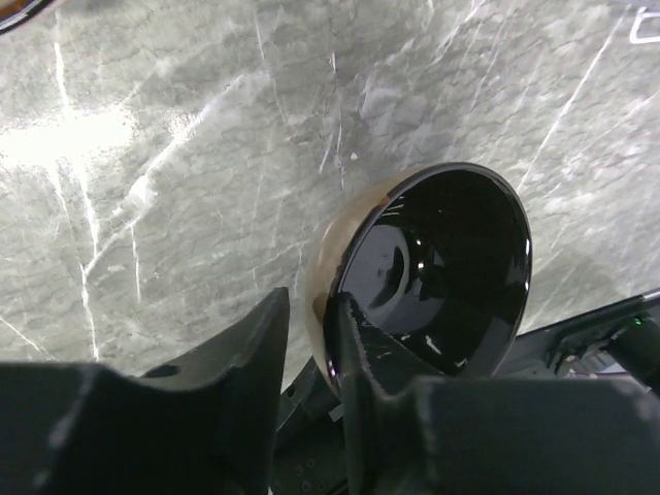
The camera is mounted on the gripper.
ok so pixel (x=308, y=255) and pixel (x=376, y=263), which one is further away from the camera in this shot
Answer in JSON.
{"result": "pixel (x=308, y=255)"}
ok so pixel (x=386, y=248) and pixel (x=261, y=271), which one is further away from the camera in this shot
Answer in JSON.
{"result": "pixel (x=261, y=271)"}
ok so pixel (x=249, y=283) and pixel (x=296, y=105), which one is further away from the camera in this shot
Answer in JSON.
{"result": "pixel (x=249, y=283)"}
